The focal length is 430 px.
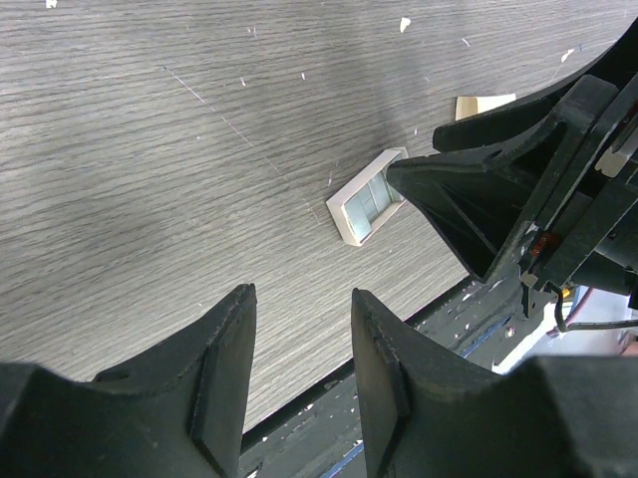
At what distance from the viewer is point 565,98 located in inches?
5.29

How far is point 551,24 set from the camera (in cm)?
36.6

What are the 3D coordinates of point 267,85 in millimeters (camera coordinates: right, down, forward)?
(-24, -71, 199)

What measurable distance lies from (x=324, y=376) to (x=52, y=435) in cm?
23.9

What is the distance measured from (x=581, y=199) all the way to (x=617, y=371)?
0.483ft

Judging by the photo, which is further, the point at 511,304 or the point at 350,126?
the point at 511,304

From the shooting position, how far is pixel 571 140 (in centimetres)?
13.4

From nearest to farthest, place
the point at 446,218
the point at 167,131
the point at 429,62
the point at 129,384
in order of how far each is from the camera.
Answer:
1. the point at 129,384
2. the point at 167,131
3. the point at 446,218
4. the point at 429,62

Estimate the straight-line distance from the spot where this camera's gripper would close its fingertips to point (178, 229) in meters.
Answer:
0.068

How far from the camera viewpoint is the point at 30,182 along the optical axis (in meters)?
0.145

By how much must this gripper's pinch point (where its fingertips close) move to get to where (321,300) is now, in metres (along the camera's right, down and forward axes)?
(0.007, 0.017, 0.100)

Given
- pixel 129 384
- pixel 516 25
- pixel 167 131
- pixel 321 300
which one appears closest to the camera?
pixel 129 384

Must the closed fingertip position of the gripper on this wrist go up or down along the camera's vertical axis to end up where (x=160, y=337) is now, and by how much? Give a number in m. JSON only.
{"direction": "down", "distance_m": 0.024}

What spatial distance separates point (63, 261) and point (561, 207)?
0.189 metres

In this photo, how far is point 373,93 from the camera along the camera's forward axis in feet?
0.802

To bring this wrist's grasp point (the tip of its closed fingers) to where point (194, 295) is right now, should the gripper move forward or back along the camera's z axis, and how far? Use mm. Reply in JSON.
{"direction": "forward", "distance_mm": 46}

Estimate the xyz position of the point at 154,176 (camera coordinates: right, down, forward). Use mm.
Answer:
(-67, -25, 173)

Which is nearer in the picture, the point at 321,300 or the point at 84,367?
the point at 84,367

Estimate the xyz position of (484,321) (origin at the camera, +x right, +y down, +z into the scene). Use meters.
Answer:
(0.148, 0.074, 0.388)

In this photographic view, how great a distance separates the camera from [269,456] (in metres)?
0.244

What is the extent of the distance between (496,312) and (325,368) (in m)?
0.212

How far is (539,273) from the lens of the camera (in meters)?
0.185

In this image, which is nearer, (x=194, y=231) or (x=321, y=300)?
(x=194, y=231)

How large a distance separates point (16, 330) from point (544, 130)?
19.5cm

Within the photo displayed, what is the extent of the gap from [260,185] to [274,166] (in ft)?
0.039

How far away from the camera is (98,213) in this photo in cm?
16.1

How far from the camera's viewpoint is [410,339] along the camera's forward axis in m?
0.095
